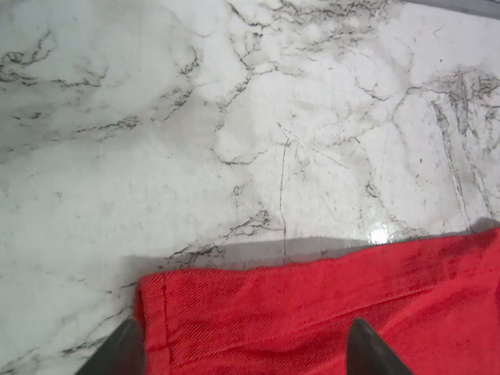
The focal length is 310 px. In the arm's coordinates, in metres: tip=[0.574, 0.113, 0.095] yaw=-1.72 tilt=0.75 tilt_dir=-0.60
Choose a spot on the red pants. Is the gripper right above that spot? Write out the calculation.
Red pants: at (407, 331)
Spot straight below the gripper: (185, 285)
Offset right in the picture ~ 0.164 m
Offset up in the picture ~ -0.042 m
Picture right, in the arm's axes = (cos(yaw), sin(yaw)) = (cos(-1.72), sin(-1.72)) = (-0.149, -0.989)
Picture up, in the arm's axes = (-sin(yaw), cos(yaw)) = (0.989, -0.149)
Move = offset right * picture right + offset up * picture up = 0.164 * (-0.149, -0.989) + (-0.042) * (0.989, -0.149) = (-0.066, -0.156) m
Goal = tip + move = (0.574, 0.113) + (-0.066, -0.156) = (0.508, -0.043) m
Length of the move = sqrt((-0.066)**2 + (-0.156)**2) = 0.169 m
Lined up (within 0.02 m)? 0.169 >= 0.02, so no
